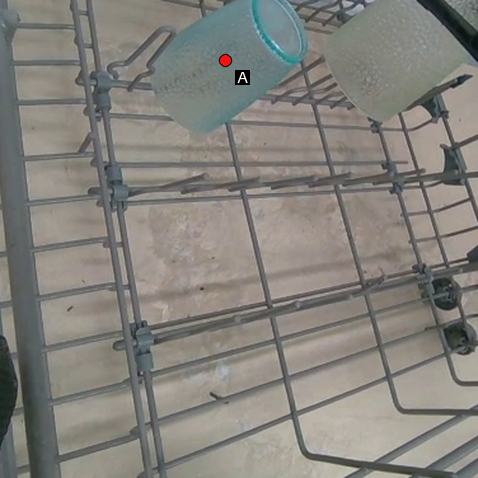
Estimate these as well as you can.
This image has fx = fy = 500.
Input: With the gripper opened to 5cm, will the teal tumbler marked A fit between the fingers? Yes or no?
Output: no
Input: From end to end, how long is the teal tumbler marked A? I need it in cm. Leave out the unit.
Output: 11.9
